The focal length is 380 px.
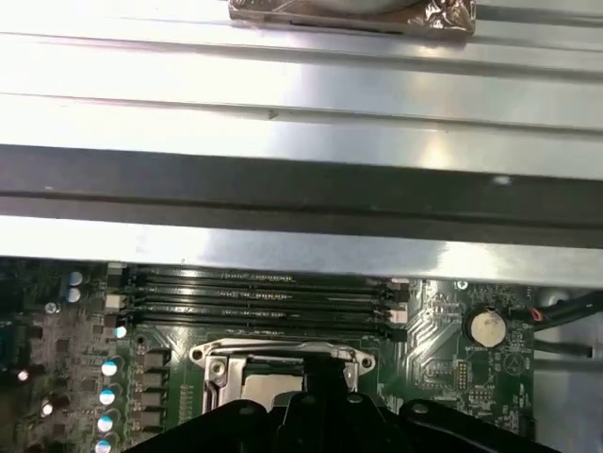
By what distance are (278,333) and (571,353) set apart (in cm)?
18.0

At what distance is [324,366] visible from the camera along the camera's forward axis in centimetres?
14.5

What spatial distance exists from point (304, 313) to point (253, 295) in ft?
0.098

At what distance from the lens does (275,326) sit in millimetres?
206

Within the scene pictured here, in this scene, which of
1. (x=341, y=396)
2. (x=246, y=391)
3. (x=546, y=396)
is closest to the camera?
(x=341, y=396)

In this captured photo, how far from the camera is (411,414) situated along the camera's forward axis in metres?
0.106

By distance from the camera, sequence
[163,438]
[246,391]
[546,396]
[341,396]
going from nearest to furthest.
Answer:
1. [163,438]
2. [341,396]
3. [246,391]
4. [546,396]

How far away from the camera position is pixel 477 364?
0.686 feet

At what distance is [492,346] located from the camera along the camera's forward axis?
0.206m

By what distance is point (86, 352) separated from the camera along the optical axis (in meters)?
0.204

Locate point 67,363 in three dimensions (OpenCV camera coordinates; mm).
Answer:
(-127, 73, 203)

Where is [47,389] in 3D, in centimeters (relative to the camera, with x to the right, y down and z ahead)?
(-13.7, 8.6, 20.2)

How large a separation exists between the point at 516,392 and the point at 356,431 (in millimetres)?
165

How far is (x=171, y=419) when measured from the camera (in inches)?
7.95

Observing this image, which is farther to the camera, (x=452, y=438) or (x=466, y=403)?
(x=466, y=403)

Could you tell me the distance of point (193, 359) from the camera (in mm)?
204

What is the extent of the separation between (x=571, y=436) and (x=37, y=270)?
325mm

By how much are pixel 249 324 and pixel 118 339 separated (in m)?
0.073

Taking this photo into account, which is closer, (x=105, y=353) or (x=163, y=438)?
(x=163, y=438)

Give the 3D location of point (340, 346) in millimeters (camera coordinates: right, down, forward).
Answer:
(23, 64, 206)

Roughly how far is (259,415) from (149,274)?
125mm

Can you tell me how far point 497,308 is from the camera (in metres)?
0.210
